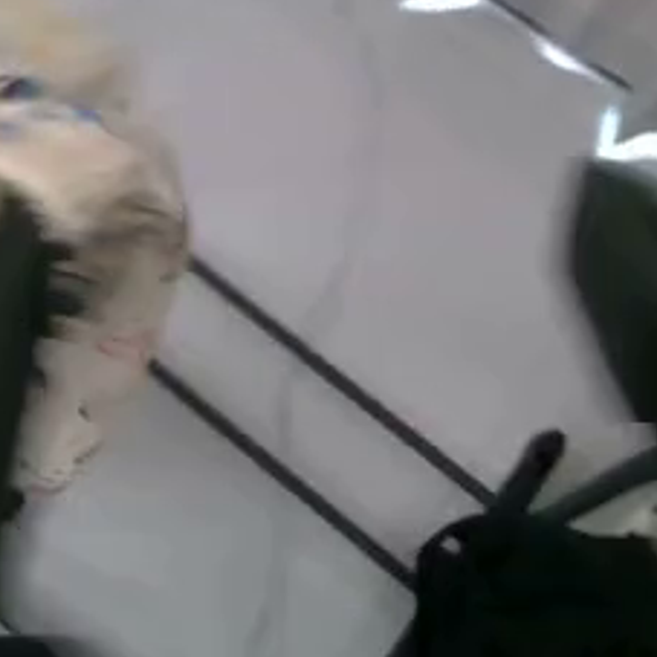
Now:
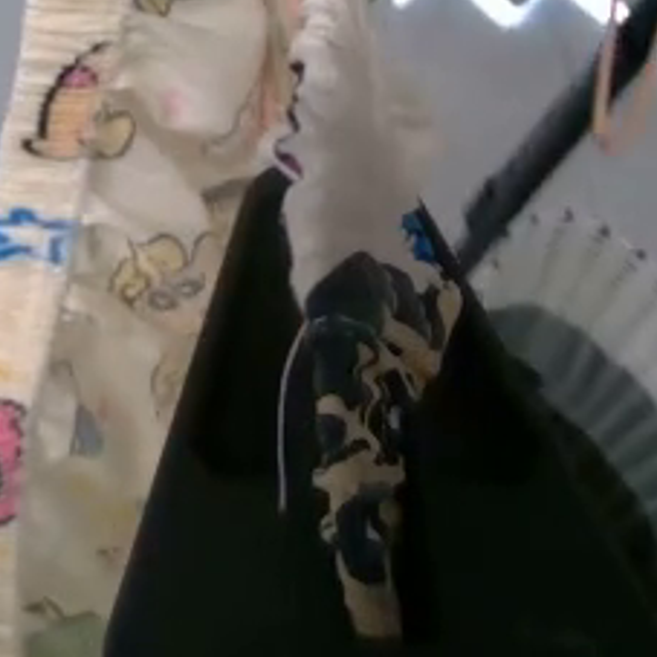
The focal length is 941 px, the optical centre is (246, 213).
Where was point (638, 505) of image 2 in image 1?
out of view
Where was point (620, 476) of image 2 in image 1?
out of view
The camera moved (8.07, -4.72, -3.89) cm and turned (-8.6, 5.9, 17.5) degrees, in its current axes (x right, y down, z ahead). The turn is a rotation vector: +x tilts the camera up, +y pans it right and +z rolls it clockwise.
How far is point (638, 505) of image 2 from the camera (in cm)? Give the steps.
In image 1: out of view, so can't triangulate
Depth ≈ 101.2 cm
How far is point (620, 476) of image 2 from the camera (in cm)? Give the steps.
In image 1: out of view, so can't triangulate
Depth ≈ 101.6 cm
